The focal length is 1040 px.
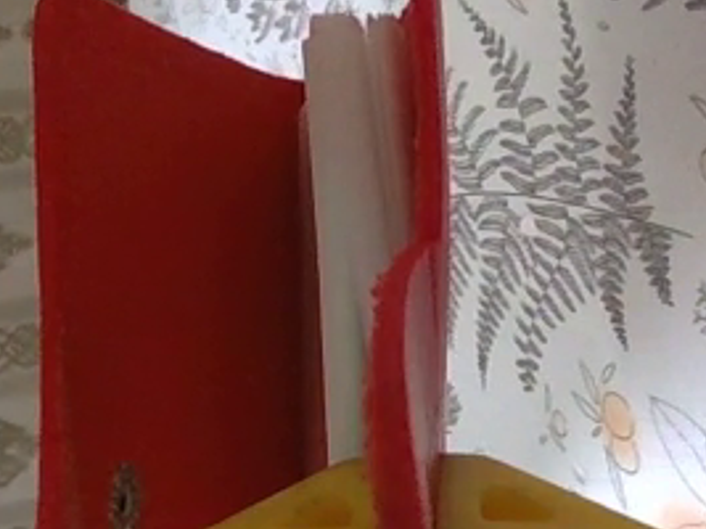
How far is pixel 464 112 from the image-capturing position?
26.6 centimetres

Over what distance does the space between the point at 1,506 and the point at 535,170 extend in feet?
1.978

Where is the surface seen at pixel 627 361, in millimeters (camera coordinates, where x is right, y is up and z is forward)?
(58, -20, 220)

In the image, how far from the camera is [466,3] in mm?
256

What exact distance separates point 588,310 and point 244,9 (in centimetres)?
24.1

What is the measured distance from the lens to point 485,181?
26.3 centimetres

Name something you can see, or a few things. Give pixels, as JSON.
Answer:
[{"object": "card holder", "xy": [170, 284]}]

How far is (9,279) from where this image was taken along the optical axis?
71.3 centimetres

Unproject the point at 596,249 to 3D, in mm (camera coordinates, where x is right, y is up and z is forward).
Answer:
(53, 3, 224)

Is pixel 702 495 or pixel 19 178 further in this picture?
pixel 19 178

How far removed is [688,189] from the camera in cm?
19.2

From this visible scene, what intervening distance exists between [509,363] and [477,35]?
8.4 centimetres

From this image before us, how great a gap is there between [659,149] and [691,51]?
2.2 centimetres

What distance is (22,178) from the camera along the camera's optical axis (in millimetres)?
702

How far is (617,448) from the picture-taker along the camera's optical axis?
0.752 ft

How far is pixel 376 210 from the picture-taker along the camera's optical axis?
101 mm

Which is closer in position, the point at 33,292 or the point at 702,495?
the point at 702,495
